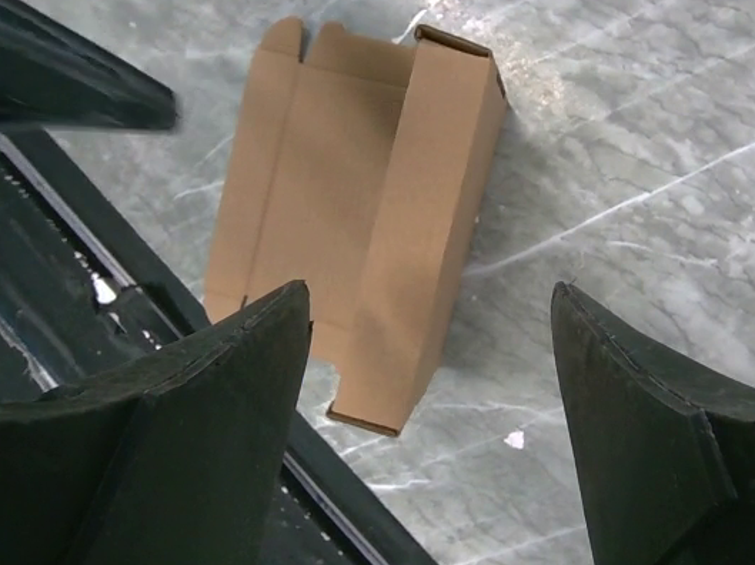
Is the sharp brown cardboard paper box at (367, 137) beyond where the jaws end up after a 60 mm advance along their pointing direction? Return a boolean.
True
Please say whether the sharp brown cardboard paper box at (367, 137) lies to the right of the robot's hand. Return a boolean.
False
